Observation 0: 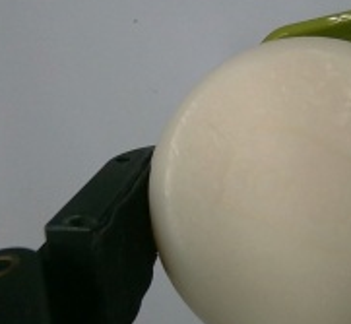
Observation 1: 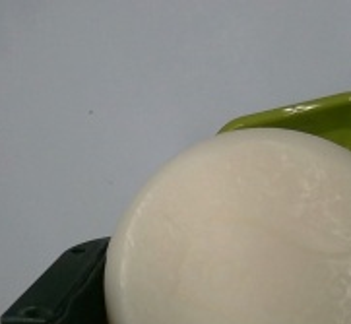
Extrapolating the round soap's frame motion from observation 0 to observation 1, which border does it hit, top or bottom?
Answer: bottom
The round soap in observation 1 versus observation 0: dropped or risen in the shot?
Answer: dropped
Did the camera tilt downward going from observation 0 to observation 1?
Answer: no
